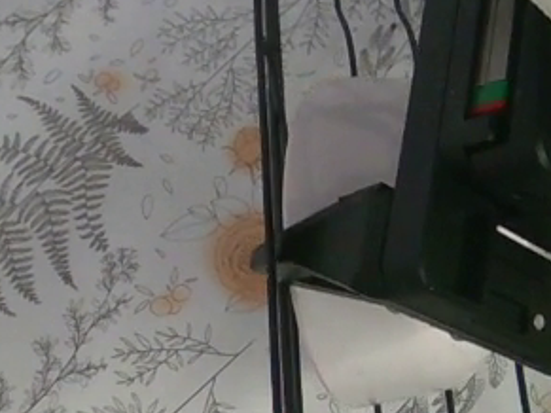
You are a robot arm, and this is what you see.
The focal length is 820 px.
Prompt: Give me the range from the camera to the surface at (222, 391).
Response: It's 33.7cm away.

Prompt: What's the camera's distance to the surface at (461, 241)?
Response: That's 16.2cm.

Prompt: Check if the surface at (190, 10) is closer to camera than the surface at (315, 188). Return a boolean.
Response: false

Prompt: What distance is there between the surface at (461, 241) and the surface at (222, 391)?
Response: I get 19.6cm.

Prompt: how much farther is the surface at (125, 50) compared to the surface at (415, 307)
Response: It's 25.8cm farther away.

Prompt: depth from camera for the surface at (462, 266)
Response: Approximately 16.1cm.

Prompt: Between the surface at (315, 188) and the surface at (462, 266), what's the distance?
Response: It comes to 6.6cm.

